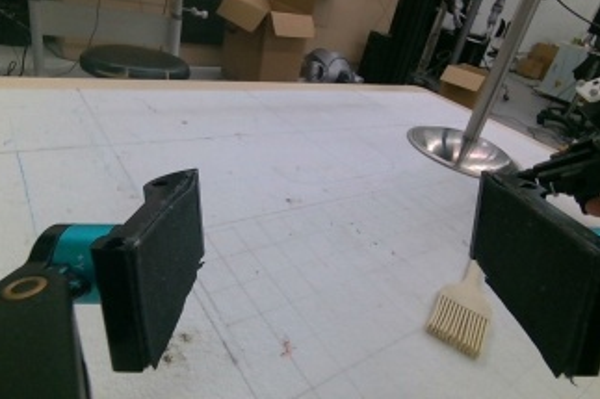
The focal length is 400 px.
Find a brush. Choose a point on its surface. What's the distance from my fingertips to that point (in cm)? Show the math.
Where the fingertips would meet: pixel (336, 198), depth: about 11.2 cm
Brush: pixel (459, 321), depth: about 23.9 cm
Forward = object depth - fingertip depth = 23.9 - 11.2 = 12.7 cm
Right of the fingertips: about 8.6 cm
Down from the fingertips: about 8.2 cm
Straight-line distance = sqrt(forward^2 + right^2 + down^2) = sqrt(12.7^2 + 8.6^2 + 8.2^2) = 17.4 cm
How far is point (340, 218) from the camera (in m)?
0.316
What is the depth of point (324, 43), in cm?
312.1
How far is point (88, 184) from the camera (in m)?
0.281
